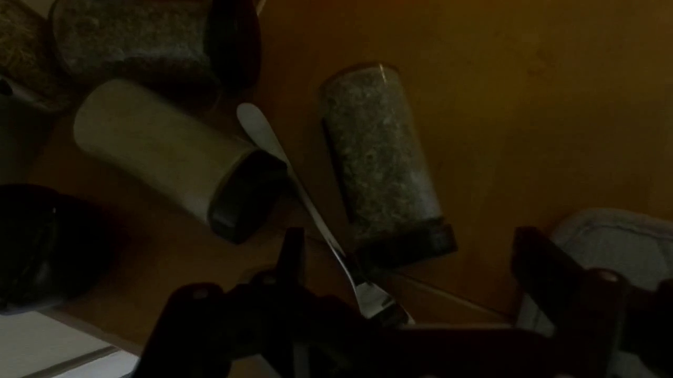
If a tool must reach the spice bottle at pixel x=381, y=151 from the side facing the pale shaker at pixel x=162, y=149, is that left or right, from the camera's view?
left
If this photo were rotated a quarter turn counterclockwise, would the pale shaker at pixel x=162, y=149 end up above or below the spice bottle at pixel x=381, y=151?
below
